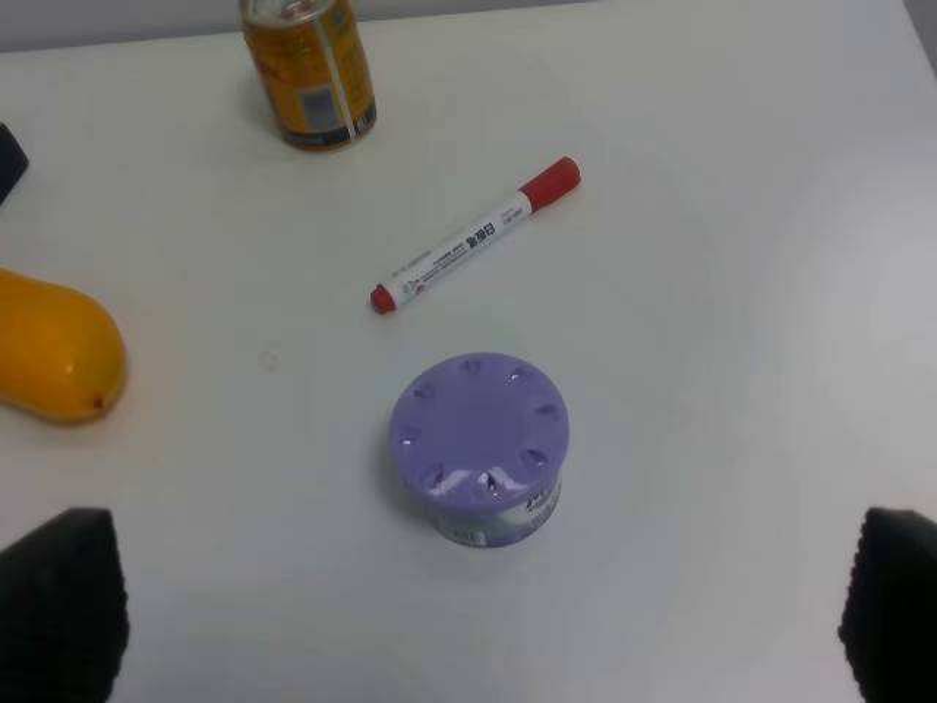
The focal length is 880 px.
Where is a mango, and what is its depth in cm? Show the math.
Pixel: (63, 355)
Edge pixels: (63, 287), (63, 421)
Apparent size = 421 - 287 = 134 px
Physical size ≈ 6.6 cm
Depth = focal length × physical size / apparent size = 880 × 6.6 / 134 = 43.3 cm
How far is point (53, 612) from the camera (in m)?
0.10
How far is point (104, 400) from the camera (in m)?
0.43
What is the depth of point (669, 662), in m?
0.34
